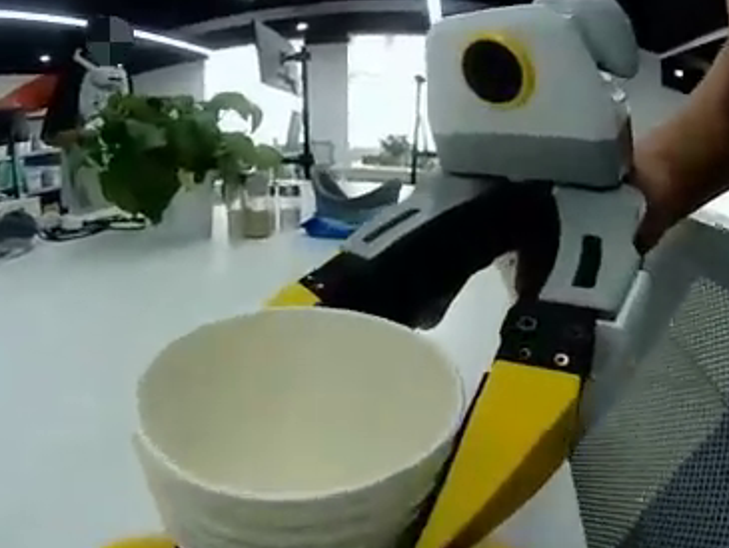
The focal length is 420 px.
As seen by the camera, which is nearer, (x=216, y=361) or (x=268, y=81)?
(x=216, y=361)

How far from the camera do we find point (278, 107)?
541.4 centimetres

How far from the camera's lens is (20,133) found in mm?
2908

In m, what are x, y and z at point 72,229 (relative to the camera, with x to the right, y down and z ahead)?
(-0.699, -0.135, 0.849)

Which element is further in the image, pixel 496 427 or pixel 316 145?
pixel 316 145

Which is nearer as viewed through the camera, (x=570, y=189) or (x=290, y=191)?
(x=570, y=189)

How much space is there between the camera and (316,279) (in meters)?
0.146

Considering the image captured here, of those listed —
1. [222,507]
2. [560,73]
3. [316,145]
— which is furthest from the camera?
[316,145]

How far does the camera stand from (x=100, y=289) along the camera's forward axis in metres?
0.485

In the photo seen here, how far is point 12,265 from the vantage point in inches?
24.18

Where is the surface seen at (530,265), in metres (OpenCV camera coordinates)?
(0.070, -0.005, 0.169)

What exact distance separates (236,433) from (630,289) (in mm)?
113

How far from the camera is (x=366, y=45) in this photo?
17.877ft

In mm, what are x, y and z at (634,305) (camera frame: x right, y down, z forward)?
(74, 5, 97)

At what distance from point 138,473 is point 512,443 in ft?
0.690

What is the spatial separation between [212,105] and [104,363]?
58.0cm

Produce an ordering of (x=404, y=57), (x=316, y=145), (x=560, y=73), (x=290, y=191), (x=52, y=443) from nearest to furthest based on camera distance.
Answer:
(x=560, y=73)
(x=52, y=443)
(x=290, y=191)
(x=316, y=145)
(x=404, y=57)

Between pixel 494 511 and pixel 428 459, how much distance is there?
0.83 inches

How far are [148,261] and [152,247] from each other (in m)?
0.101

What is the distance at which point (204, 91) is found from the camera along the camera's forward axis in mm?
5595

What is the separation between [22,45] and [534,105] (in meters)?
6.299

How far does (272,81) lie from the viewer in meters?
2.029

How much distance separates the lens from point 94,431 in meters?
0.221
